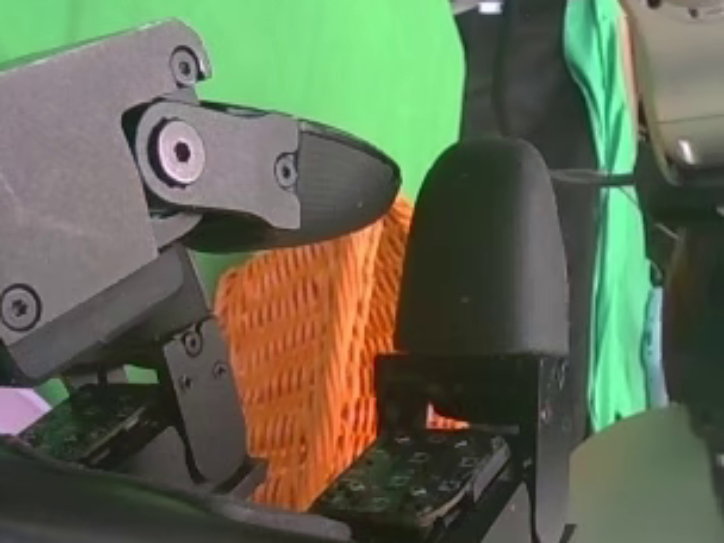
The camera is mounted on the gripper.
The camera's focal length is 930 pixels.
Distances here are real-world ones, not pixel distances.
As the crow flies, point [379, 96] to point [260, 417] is 36.1 centimetres.
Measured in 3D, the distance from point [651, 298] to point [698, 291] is 156.9 centimetres.
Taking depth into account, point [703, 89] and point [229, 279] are 26.3 centimetres apart.
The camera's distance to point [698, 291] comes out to 27.9 centimetres.
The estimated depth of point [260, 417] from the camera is 37.5 centimetres.
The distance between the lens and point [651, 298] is 177.8 centimetres.
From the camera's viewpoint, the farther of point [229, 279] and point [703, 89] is point [229, 279].
